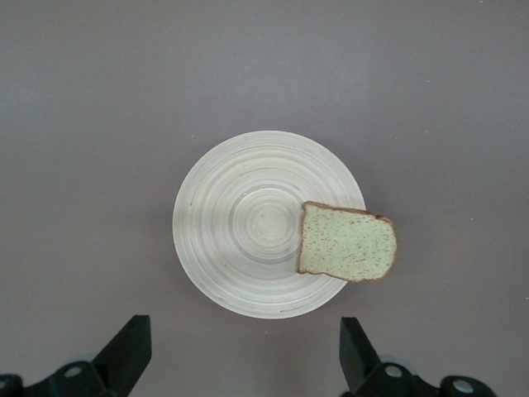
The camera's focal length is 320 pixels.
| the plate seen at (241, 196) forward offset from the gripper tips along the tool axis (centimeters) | 35 |
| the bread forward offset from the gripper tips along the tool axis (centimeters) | 32 |
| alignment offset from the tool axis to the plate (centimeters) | 3 left; 4 up |
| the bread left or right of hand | right |
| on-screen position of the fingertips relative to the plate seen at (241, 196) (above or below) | below |
